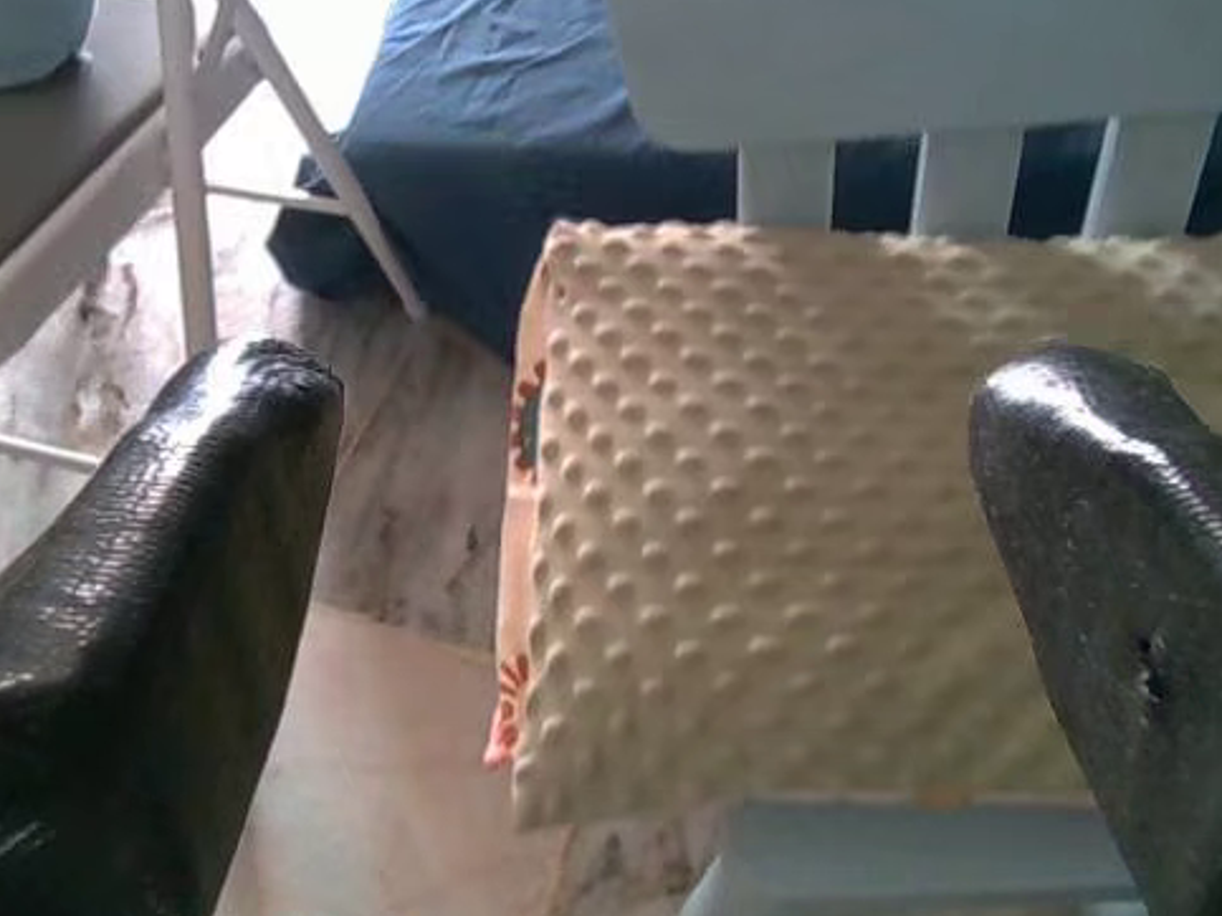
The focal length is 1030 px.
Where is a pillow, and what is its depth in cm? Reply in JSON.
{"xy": [836, 499], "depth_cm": 42.2}
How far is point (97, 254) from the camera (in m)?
0.630
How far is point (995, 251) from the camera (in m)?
0.501
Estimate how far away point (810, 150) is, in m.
0.507
